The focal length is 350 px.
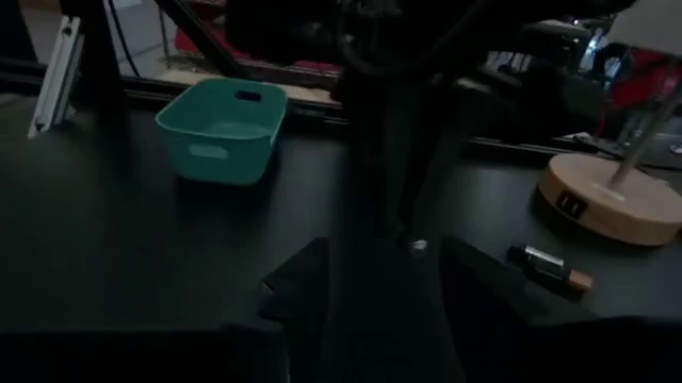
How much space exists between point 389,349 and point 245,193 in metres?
0.199

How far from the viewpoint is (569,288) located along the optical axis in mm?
285

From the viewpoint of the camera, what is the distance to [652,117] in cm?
35.1

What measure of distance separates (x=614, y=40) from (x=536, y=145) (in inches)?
8.10

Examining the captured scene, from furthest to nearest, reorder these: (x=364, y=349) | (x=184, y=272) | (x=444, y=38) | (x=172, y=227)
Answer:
(x=172, y=227) > (x=184, y=272) > (x=364, y=349) > (x=444, y=38)

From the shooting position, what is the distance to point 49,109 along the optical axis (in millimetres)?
382

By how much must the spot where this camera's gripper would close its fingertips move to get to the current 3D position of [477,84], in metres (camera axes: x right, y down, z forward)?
(0.051, -0.069, 0.050)

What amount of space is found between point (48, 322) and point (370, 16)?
25.0cm

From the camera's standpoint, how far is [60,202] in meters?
0.291

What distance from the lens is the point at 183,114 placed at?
1.192ft

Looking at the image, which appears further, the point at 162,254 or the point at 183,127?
the point at 183,127

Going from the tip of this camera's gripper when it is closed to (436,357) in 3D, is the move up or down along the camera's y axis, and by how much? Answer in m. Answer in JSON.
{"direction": "down", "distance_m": 0.088}

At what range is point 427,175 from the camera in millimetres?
162

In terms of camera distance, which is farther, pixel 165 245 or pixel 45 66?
pixel 45 66

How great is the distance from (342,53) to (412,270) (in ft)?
0.618

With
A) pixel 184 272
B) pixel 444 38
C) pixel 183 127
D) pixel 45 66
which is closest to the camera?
pixel 444 38

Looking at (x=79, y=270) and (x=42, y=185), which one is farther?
(x=42, y=185)

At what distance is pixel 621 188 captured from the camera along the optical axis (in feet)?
1.252

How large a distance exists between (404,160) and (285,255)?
0.506ft

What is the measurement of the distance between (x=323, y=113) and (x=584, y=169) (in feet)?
1.122

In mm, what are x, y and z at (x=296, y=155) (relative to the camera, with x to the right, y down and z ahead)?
(-57, -44, 413)

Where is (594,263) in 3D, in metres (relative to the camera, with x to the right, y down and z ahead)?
(0.233, 0.066, 0.319)

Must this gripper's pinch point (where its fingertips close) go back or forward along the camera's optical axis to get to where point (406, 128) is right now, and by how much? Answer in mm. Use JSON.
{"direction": "forward", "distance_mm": 46}

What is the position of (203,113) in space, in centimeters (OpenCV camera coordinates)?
(-16.6, -9.4, 40.5)

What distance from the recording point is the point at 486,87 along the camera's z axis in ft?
0.522

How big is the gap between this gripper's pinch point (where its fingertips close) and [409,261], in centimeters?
19.1

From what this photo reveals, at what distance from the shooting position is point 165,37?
2433 millimetres
